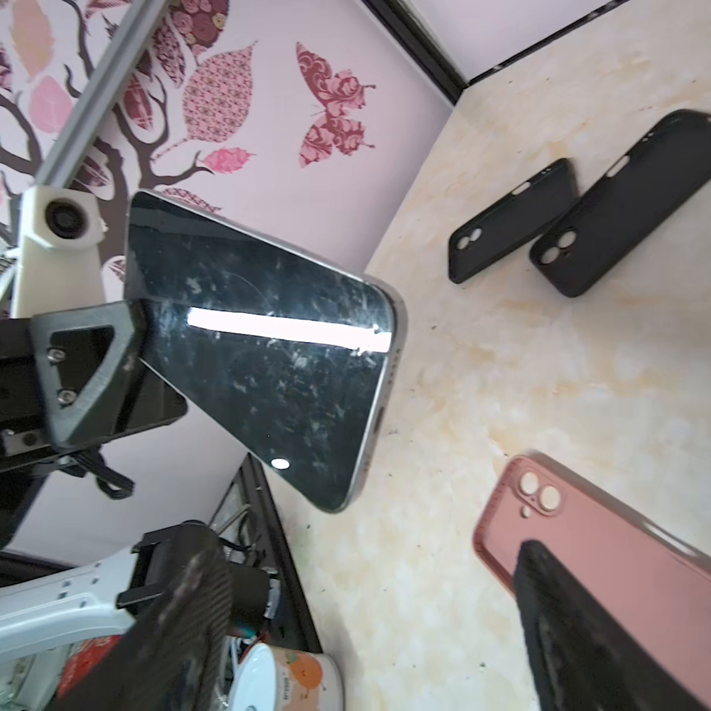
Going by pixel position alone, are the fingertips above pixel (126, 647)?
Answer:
Yes.
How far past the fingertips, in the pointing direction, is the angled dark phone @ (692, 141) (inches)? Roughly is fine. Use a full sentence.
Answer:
For the fingertips to be even with the angled dark phone @ (692, 141), the arm must advance 10 in.
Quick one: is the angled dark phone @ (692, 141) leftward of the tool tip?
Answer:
no
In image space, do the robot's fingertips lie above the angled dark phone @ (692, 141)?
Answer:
No.
